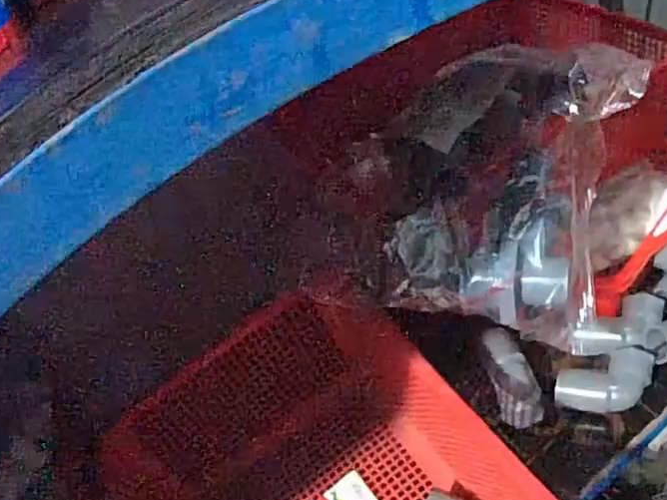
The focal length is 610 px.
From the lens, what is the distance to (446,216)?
0.376 m

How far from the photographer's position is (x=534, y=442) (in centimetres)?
45.9

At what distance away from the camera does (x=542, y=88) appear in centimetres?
40.3

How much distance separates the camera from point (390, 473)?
485 mm

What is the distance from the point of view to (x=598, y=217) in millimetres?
520

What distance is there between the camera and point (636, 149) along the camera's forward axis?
20.74 inches

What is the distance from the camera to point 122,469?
0.514 m

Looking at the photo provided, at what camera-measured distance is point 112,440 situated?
521 mm

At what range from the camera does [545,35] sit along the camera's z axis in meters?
0.522
